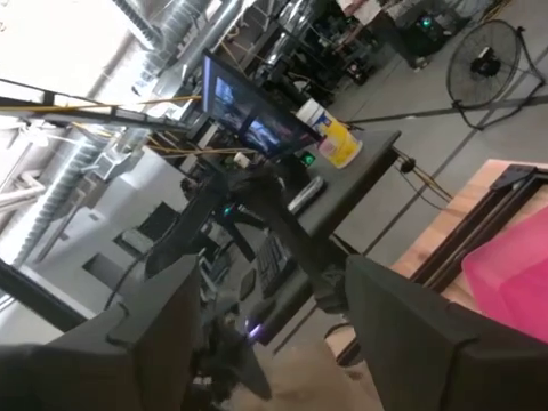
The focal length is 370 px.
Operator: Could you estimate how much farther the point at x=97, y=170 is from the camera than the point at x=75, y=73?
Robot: by 1.33 m
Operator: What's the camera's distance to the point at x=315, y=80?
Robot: The depth is 5.76 m.
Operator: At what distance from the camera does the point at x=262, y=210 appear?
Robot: Looks like 0.68 m.
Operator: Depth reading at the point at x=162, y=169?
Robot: Depth: 5.12 m.
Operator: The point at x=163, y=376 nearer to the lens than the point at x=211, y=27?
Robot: yes
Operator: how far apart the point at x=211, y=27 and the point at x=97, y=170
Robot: roughly 2.46 m
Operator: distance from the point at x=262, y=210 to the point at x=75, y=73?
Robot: It comes to 3.63 m.
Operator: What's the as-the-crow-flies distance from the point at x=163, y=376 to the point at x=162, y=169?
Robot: Around 5.32 m, point to point.
